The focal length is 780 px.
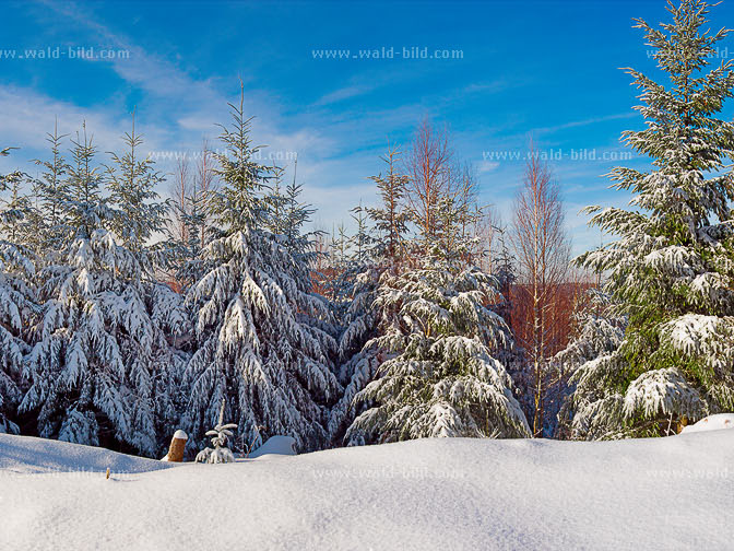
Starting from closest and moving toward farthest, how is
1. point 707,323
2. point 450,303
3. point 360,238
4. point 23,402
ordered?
point 707,323 < point 450,303 < point 23,402 < point 360,238

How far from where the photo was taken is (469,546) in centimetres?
342

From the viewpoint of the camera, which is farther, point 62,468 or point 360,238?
point 360,238

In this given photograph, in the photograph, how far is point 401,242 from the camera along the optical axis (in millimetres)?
18507

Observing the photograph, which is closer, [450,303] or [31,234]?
[450,303]

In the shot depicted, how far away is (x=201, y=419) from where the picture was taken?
54.3 ft

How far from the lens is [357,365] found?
17.4 metres

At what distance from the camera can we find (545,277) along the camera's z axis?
68.6ft

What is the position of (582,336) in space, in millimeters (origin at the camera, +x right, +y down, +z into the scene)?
(3907, 1084, 13555)

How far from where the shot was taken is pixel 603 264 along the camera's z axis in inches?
468

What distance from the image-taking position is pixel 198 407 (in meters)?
16.5

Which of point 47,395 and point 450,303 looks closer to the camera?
point 450,303

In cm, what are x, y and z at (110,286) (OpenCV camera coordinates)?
(-552, 26, 1774)

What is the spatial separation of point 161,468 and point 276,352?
11734mm

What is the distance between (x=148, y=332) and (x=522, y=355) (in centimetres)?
1007

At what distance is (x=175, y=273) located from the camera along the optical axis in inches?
776

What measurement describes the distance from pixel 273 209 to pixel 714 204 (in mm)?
9504

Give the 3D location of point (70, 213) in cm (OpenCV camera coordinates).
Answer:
(-620, -131, 1724)

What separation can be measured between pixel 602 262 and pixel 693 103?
272 cm

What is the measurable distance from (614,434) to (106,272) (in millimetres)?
11564

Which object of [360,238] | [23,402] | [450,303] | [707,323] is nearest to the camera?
[707,323]

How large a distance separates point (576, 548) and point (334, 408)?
14.2 meters

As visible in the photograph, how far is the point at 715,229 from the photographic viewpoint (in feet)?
36.9
